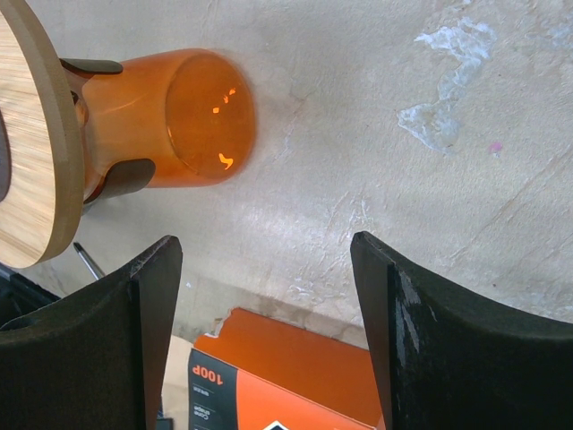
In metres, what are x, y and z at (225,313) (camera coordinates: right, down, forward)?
(-0.050, 0.080, 0.310)

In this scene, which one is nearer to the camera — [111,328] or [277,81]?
[111,328]

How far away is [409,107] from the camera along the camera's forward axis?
0.201 meters

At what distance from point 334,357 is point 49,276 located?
390 mm

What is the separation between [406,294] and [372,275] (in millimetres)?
27

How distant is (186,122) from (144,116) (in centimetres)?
2.6

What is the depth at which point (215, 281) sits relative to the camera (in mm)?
307

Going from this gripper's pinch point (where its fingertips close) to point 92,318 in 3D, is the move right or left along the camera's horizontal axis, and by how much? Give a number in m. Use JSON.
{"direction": "left", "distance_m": 0.032}

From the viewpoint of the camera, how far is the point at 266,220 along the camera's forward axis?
266mm

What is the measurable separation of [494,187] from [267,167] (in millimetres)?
130

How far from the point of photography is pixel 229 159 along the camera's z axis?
0.244m

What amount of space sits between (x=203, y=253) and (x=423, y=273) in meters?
0.225

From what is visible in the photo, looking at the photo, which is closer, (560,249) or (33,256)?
(33,256)

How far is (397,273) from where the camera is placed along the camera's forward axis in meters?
0.107

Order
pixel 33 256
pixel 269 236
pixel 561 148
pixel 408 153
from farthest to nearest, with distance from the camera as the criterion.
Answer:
pixel 269 236, pixel 408 153, pixel 561 148, pixel 33 256

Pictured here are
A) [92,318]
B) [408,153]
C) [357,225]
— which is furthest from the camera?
[357,225]

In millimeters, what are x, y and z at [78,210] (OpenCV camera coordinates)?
(-80, -2, 144)

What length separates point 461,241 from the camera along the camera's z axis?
20.3cm

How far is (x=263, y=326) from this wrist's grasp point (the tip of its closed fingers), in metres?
0.135

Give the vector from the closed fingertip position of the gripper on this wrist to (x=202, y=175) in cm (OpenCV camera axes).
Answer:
(-4.0, -5.2, 8.6)

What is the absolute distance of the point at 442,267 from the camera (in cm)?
21.1

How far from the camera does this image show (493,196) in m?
0.190

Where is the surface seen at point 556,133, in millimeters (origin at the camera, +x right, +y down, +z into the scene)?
(115, -35, 172)

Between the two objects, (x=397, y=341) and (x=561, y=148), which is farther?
(x=561, y=148)

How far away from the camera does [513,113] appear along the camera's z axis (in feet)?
0.587

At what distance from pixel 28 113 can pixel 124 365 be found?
9.3 centimetres

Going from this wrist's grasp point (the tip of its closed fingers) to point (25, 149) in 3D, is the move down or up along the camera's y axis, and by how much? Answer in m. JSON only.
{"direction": "up", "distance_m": 0.052}
